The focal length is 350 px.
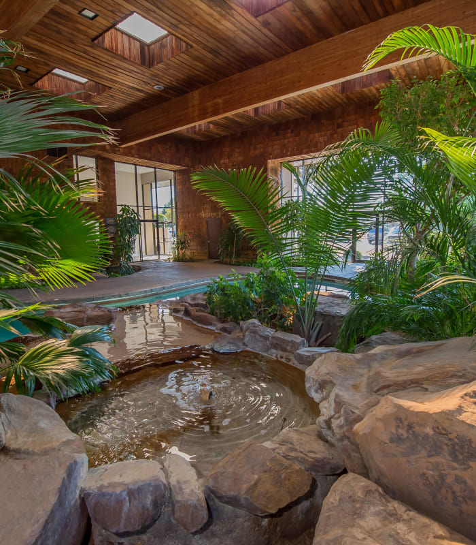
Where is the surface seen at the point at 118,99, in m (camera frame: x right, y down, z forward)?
(-3.17, -4.59, 9.34)

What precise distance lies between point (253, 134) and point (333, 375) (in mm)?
12363

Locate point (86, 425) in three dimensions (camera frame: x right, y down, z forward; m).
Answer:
(-0.97, 0.97, 2.25)

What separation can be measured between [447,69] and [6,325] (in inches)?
373

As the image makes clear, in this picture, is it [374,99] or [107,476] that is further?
[374,99]

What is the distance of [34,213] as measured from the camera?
5.62ft

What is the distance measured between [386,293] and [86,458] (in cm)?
287

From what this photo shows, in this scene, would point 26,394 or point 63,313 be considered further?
point 63,313

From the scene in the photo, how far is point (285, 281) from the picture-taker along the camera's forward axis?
4.62 m

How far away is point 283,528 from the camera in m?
1.44

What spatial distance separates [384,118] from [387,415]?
16.1ft

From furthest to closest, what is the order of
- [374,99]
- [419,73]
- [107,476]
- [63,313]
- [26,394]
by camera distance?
[374,99]
[419,73]
[63,313]
[26,394]
[107,476]

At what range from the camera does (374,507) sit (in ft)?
3.59

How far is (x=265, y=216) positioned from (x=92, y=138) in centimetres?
1024

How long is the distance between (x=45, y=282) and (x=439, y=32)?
8.25ft

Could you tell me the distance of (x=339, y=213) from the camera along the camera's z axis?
313cm

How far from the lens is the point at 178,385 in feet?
9.29

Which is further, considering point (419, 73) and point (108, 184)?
point (108, 184)

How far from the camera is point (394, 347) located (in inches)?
77.5

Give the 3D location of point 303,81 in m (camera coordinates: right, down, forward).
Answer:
(1.18, -3.42, 6.32)

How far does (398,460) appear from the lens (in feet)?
3.68

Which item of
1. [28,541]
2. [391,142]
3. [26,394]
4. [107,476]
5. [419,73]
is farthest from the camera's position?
[419,73]

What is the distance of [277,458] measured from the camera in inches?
63.6
